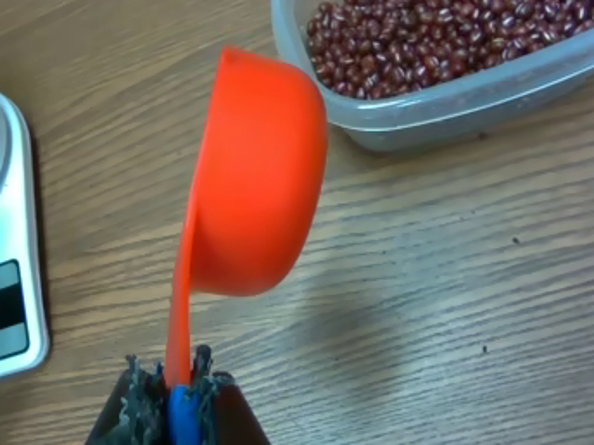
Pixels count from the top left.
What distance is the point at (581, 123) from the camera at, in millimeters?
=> Approximately 302 millimeters
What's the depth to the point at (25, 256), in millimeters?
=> Approximately 310 millimeters
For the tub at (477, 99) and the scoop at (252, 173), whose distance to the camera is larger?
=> The tub
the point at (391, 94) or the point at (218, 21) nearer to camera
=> The point at (391, 94)
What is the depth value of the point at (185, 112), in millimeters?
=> Approximately 350 millimeters
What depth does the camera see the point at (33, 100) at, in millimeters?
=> Approximately 380 millimeters
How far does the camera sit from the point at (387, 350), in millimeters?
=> Approximately 279 millimeters
